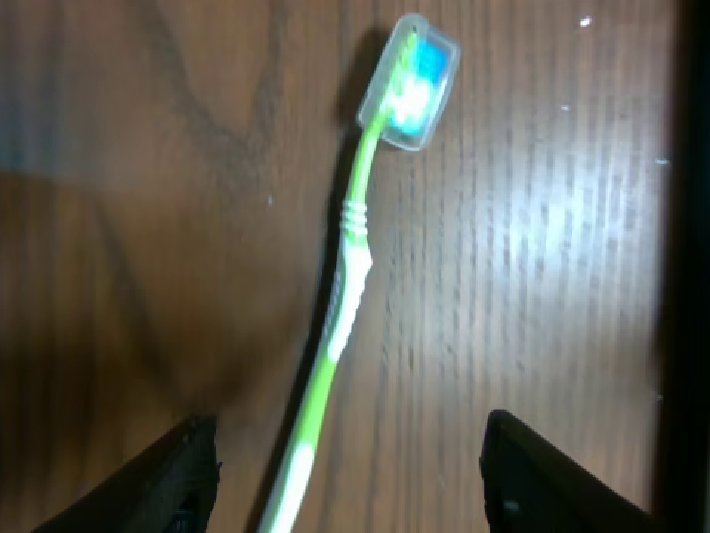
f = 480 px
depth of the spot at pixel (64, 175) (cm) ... 15.0
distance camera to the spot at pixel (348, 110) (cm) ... 16.0
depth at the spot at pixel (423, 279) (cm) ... 17.0
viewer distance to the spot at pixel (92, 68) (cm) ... 14.8
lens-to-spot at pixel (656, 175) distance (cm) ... 17.9
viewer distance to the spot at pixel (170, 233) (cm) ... 15.6
